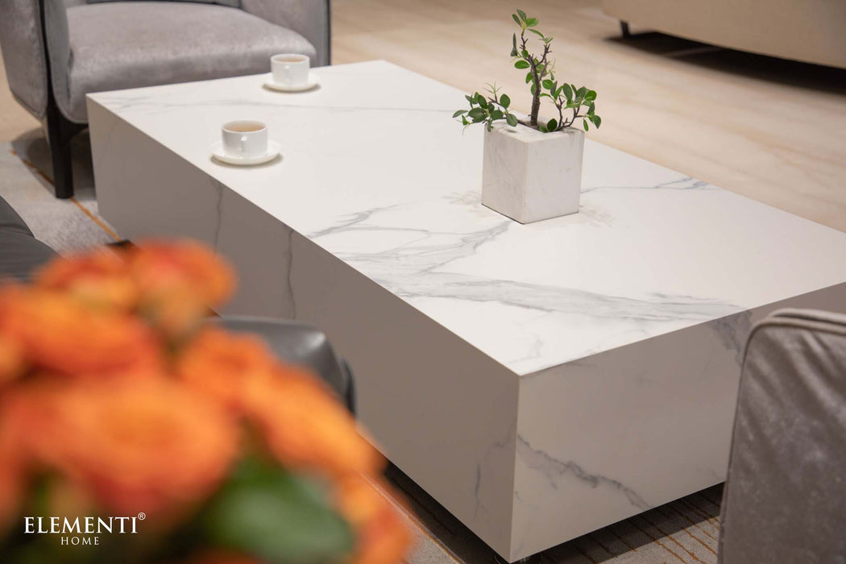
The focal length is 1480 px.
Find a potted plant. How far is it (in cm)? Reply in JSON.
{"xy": [532, 140], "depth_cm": 256.9}
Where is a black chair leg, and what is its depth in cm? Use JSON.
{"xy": [61, 150], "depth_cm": 363.0}
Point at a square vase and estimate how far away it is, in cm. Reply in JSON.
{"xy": [532, 172], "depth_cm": 258.1}
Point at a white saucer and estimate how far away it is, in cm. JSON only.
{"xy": [246, 159], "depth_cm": 282.5}
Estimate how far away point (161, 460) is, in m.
1.139
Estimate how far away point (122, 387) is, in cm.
115.2
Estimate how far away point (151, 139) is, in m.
2.978
